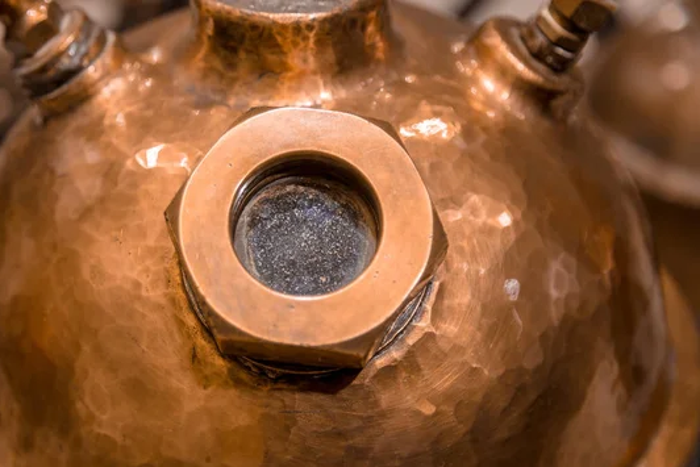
> Is the hexagonal brass nut near (305, 316)'s width bigger than 12 centimetres?
A: Yes
B: No
B
> camera to the hexagonal brass nut near (305, 316) distance pls
A: 48 centimetres
B: 19 centimetres
C: 30 centimetres
D: 77 centimetres
C
